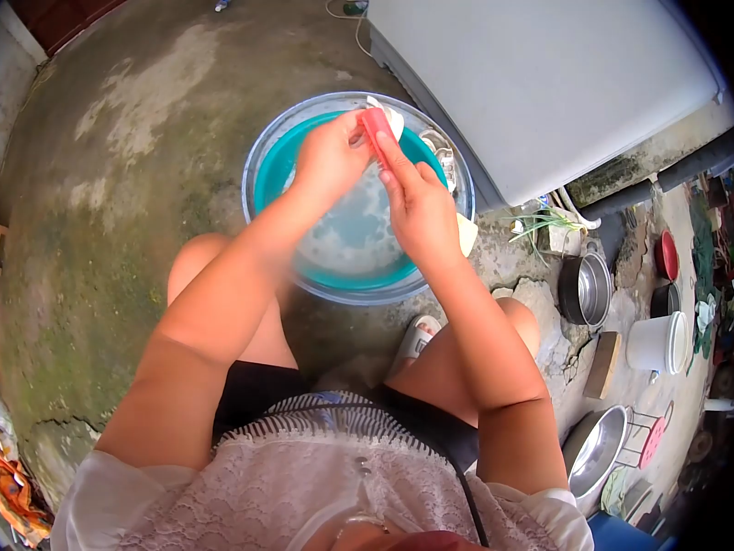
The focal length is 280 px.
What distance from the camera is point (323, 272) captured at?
0.538 meters

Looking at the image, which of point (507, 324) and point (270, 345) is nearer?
point (507, 324)

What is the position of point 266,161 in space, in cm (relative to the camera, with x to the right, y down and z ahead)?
(-17.6, -20.5, 45.5)

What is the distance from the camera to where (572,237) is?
926 millimetres

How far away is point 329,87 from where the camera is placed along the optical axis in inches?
35.27

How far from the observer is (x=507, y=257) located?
0.928 meters

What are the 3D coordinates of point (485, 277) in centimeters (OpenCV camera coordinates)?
(40.2, 0.8, 89.8)

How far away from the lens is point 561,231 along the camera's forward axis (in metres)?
0.919

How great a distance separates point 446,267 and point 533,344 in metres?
0.224

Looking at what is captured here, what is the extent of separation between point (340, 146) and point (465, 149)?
683 millimetres

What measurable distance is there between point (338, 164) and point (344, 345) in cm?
58.2

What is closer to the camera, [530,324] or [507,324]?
[507,324]

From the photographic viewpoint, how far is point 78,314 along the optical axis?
2.012 feet

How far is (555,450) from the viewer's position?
219 millimetres

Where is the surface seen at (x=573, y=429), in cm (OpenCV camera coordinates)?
(104.1, 73.9, 94.9)

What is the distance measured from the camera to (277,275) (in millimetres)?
290

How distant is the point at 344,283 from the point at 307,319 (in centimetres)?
26.5

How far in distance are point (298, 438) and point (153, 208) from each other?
90.7 cm

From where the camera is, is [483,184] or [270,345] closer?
[270,345]

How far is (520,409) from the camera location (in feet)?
0.945

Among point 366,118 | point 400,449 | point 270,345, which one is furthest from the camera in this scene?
point 270,345

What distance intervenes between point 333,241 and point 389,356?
410mm

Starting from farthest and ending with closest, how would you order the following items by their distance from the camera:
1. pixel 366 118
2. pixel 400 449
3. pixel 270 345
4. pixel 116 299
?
pixel 116 299 → pixel 270 345 → pixel 366 118 → pixel 400 449
